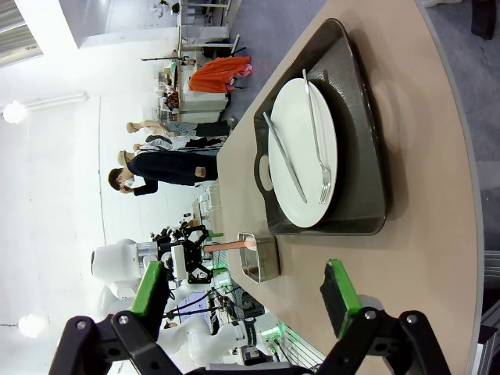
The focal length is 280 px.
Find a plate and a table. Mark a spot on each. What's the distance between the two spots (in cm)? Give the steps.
Plate: pixel (301, 149), depth ≈ 49.1 cm
Table: pixel (437, 196), depth ≈ 24.3 cm
Gap across the image ≈ 12.9 cm
Depth gap = 49.1 - 24.3 = 24.8 cm
Total distance = √(gap across the image² + depth gap²) = √(12.9² + 24.8²) = 28.0 cm
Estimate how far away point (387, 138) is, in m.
0.308
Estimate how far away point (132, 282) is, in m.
0.628
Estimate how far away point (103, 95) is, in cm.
411.9
